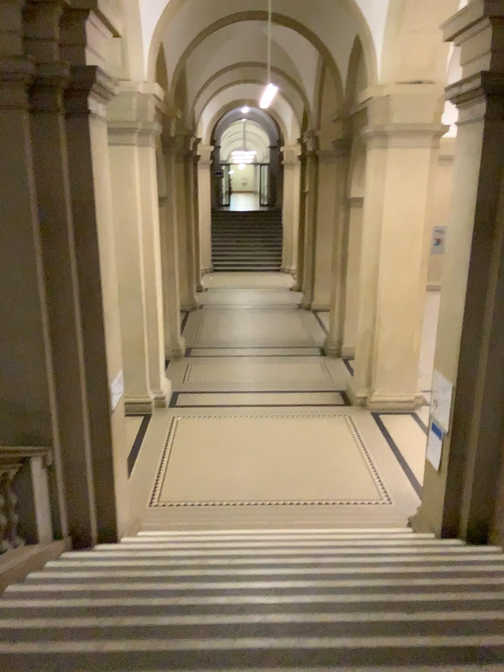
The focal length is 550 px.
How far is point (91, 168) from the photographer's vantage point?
4.14 m

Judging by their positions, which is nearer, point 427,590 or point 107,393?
point 427,590

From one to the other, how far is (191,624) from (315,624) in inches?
22.2

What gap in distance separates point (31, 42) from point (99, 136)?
2.45 feet

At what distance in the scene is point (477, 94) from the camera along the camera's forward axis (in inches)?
165

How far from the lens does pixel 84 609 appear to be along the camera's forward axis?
9.00 feet

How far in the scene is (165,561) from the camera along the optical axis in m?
3.74

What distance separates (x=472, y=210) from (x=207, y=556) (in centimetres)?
329

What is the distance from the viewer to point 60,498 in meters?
4.41

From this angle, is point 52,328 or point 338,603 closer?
point 338,603

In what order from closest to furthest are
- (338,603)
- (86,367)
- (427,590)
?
1. (338,603)
2. (427,590)
3. (86,367)

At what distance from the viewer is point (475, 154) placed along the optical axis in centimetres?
429

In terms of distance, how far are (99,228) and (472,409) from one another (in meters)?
3.37

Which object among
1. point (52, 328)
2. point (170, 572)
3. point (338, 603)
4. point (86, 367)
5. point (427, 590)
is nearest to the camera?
point (338, 603)

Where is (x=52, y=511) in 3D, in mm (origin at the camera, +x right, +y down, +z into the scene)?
(-1555, 1437, 4348)

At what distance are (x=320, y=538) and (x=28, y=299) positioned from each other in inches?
116

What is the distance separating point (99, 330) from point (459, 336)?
9.64 ft

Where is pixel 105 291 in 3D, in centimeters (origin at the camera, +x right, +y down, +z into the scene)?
(-117, -30, 445)

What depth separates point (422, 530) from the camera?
4809 mm

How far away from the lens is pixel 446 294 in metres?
4.70

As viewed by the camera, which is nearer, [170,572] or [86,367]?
[170,572]

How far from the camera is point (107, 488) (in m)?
4.77

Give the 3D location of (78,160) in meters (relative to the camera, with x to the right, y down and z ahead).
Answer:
(-1.26, -1.23, 4.04)
